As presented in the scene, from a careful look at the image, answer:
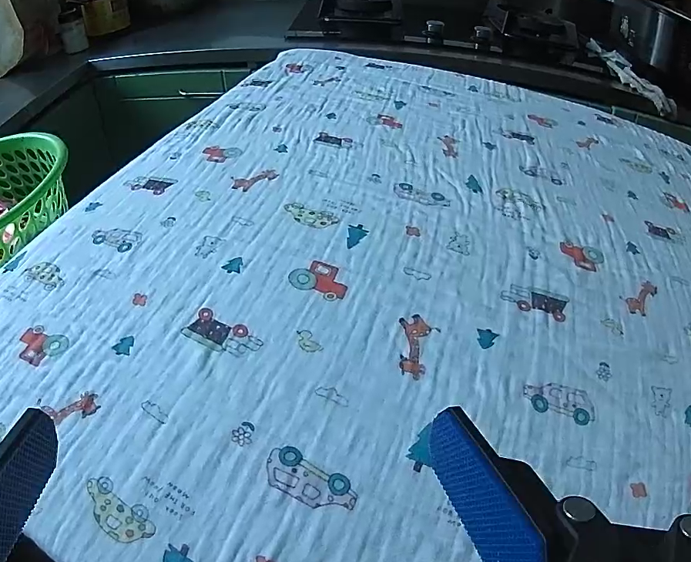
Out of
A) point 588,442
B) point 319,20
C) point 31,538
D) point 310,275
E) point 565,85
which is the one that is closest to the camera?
point 31,538

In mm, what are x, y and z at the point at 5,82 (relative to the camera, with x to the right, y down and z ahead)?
(-756, -471, 813)

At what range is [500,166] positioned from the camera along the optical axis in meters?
0.494

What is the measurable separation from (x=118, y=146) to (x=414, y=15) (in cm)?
82.4

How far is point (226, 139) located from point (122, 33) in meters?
0.791

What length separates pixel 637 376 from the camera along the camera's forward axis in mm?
303

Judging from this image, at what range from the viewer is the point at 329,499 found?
9.47 inches

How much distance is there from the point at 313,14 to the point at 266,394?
3.463 feet

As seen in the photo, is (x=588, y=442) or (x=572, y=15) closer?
(x=588, y=442)

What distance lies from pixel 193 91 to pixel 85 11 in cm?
39.5

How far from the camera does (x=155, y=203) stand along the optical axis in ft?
1.403

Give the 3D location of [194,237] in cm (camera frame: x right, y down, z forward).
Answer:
(-12.9, -3.8, 39.3)

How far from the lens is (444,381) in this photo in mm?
300

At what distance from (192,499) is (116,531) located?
4.8 centimetres

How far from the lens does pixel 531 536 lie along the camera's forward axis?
0.071 m

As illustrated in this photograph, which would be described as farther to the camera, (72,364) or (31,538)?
(72,364)

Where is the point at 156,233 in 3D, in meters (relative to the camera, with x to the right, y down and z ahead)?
(-0.166, -0.042, 0.395)

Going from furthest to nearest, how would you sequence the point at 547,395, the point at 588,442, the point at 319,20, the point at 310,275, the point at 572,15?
the point at 572,15
the point at 319,20
the point at 310,275
the point at 547,395
the point at 588,442

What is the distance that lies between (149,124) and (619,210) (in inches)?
37.48

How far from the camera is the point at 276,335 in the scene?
0.321 m

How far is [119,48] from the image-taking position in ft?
2.973

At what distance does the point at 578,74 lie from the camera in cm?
85.2
